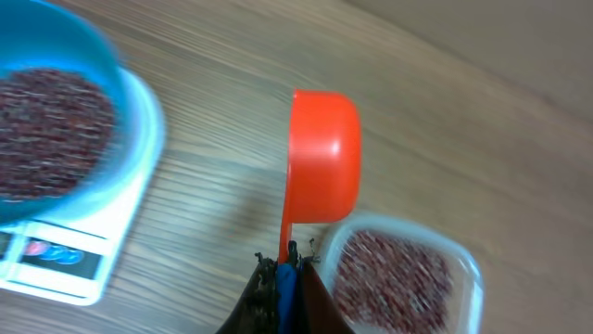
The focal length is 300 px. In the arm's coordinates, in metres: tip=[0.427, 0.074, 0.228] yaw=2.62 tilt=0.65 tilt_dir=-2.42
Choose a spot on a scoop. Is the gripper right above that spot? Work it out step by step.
Scoop: at (324, 133)
Where the gripper would land: (243, 237)
Gap right in the picture ≈ 0.014 m
Gap up in the picture ≈ 0.051 m
Picture right, in the arm's axes = (cos(yaw), sin(yaw)) = (cos(2.62), sin(2.62)) = (-0.867, 0.498)
Picture up, in the arm's axes = (-sin(yaw), cos(yaw)) = (-0.498, -0.867)
Move = gap right · picture right + gap up · picture up = 0.014 · (-0.867, 0.498) + 0.051 · (-0.498, -0.867) = (-0.038, -0.037) m
Goal = tip + move = (0.427, 0.074) + (-0.038, -0.037) = (0.389, 0.037) m
Length of the move = √((-0.038)² + (-0.037)²) = 0.053 m
Lined up (within 0.02 m)? 0.053 ≥ 0.02, so no
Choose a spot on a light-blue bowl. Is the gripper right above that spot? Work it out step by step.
Light-blue bowl: at (48, 38)
Where the gripper would land: (243, 237)
Gap right in the picture ≈ -0.172 m
Gap up in the picture ≈ 0.165 m
Picture right, in the arm's axes = (cos(yaw), sin(yaw)) = (cos(2.62), sin(2.62)) = (-0.867, 0.498)
Picture up, in the arm's axes = (-sin(yaw), cos(yaw)) = (-0.498, -0.867)
Move = gap right · picture right + gap up · picture up = -0.172 · (-0.867, 0.498) + 0.165 · (-0.498, -0.867) = (0.067, -0.229) m
Goal = tip + move = (0.427, 0.074) + (0.067, -0.229) = (0.494, -0.155) m
Length of the move = √(0.067² + (-0.229)²) = 0.239 m
Lined up (within 0.02 m)? 0.239 ≥ 0.02, so no
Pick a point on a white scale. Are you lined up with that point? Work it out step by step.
White scale: at (60, 247)
Where the gripper would land: (243, 237)
Gap right in the picture ≈ -0.163 m
Gap up in the picture ≈ -0.007 m
Picture right, in the arm's axes = (cos(yaw), sin(yaw)) = (cos(2.62), sin(2.62)) = (-0.867, 0.498)
Picture up, in the arm's axes = (-sin(yaw), cos(yaw)) = (-0.498, -0.867)
Move = gap right · picture right + gap up · picture up = -0.163 · (-0.867, 0.498) + (-0.007) · (-0.498, -0.867) = (0.145, -0.075) m
Goal = tip + move = (0.427, 0.074) + (0.145, -0.075) = (0.572, -0.001) m
Length of the move = √(0.145² + (-0.075)²) = 0.163 m
Lined up (within 0.02 m)? 0.163 ≥ 0.02, so no
